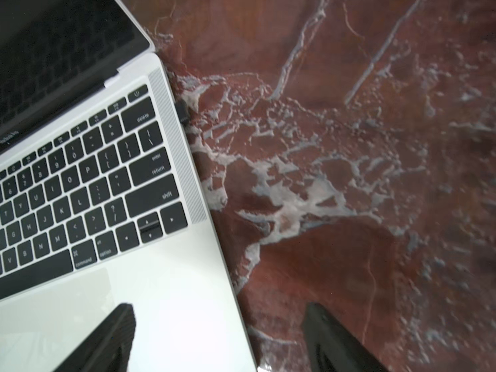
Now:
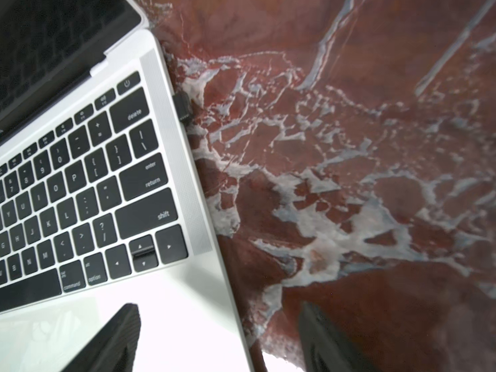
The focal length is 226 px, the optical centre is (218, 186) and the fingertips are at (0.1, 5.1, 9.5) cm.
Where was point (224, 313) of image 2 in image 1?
[216, 268]
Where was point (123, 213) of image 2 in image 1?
[132, 196]
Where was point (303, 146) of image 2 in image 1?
[272, 140]
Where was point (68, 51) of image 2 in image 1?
[83, 67]
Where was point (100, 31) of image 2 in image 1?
[113, 52]
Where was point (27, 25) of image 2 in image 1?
[41, 44]
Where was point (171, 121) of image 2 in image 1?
[174, 122]
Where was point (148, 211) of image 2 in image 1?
[154, 193]
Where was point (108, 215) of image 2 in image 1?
[118, 199]
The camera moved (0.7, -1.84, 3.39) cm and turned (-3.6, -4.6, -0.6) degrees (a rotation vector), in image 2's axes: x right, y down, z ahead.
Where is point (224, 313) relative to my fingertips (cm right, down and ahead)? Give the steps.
Same point in image 1: (216, 268)
Lens distortion: small
With the camera's turn undone = (216, 268) rotated by (3.6, 4.6, 0.6) degrees = (233, 253)
Disparity in y = 253 - 313 = -60 px
Pixels from centre = 253 - 186 = 67 px
Depth = (focal length * move down - pixels from centre * move ahead) / disparity = (226 * (-1.84) - 67 * 3.39) / (-60) = (-415.84 - 227.13) / (-60) = -642.97 / (-60) = 10.7 cm
Right of the camera ≈ 0.3 cm
Down from the camera ≈ 5.6 cm
Offset = (right, down, depth) - fingertips = (0.3, 5.6, 10.7) - (0.1, 5.1, 9.5) = (0.2, 0.5, 1.2) cm
Would closing now pinch that exact spot? maybe
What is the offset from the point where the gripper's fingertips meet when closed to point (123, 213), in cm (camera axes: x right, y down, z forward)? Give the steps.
Same point in image 1: (132, 196)
Lens distortion: small
With the camera's turn undone = (132, 196) rotated by (3.6, 4.6, 0.6) degrees = (152, 181)
Disparity in y = 181 - 213 = -32 px
Pixels from centre = 181 - 186 = -5 px
Depth = (focal length * move down - pixels from centre * move ahead) / disparity = (226 * (-1.84) - (-5) * 3.39) / (-32) = (-415.84 - (-16.95)) / (-32) = -398.89 / (-32) = 12.5 cm
Right of the camera = (x - centre x) * depth / focal length = (123 - 218) * 12.5 / 226 = -5.3 cm
Down from the camera = (y - centre y) * depth / focal length = (213 - 186) * 12.5 / 226 = 1.5 cm
Offset = (right, down, depth) - fingertips = (-5.3, 1.5, 12.5) - (0.1, 5.1, 9.5) = (-5.4, -3.6, 3.0) cm
Would closing now pinch that exact spot? no
